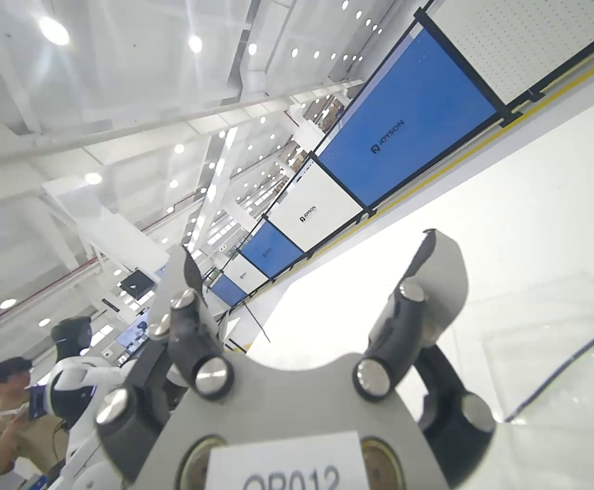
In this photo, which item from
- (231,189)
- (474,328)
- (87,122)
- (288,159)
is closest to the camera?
(474,328)

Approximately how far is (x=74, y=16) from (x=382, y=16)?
7.389m

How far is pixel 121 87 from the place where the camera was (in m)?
4.179

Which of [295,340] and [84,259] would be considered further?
[84,259]

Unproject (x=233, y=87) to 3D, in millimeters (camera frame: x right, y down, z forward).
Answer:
(-1983, -4261, 6102)

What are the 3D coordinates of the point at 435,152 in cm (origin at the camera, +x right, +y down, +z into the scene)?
(122.3, -72.3, 190.3)

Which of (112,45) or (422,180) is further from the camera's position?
(112,45)

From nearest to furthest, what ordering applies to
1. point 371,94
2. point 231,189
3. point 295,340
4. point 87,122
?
point 295,340 → point 371,94 → point 87,122 → point 231,189

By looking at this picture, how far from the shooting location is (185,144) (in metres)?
5.635

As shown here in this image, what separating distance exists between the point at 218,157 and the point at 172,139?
1982 millimetres

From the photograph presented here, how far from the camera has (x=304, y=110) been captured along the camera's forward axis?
7.265 m

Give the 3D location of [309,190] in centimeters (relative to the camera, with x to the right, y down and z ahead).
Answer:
(12.0, -52.1, 263.3)

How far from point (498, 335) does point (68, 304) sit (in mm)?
8390

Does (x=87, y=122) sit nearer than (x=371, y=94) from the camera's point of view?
No

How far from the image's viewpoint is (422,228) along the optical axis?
0.413 meters

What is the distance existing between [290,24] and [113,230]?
678.4cm

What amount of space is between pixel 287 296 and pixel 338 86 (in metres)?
8.189

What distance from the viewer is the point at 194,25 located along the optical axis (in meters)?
4.404

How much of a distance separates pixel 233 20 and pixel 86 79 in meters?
3.414

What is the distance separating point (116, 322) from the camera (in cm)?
552.3

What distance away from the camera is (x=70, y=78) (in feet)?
11.618

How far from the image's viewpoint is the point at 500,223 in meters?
0.279

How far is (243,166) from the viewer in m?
7.040
